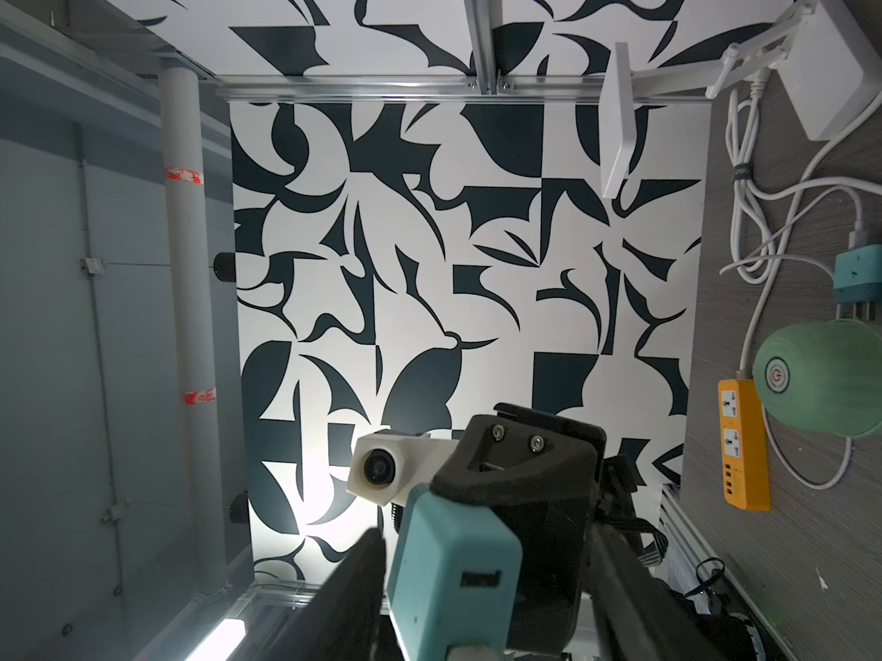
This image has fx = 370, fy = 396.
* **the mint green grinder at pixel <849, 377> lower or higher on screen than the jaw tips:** Higher.
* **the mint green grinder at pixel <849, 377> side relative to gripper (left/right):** Right.
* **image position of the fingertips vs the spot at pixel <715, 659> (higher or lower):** Higher.
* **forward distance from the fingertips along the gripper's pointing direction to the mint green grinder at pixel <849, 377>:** 16.5 cm.
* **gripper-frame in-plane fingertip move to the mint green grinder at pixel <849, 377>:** 25.6 cm right / 5.8 cm down.
